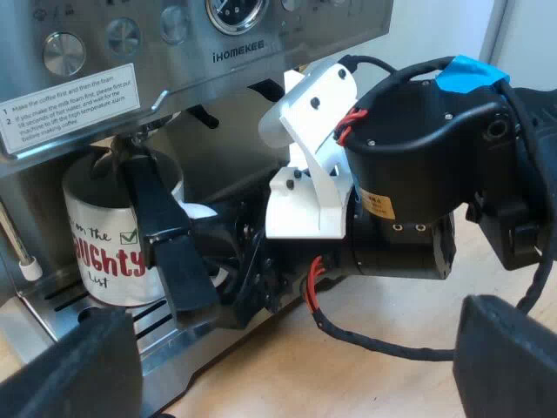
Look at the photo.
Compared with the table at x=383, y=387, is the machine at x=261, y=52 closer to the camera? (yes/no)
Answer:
yes
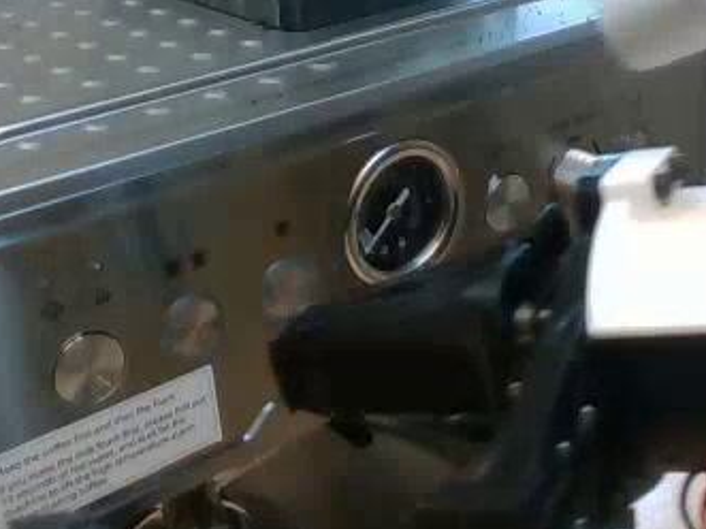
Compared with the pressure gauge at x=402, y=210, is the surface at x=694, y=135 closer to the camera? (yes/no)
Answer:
no
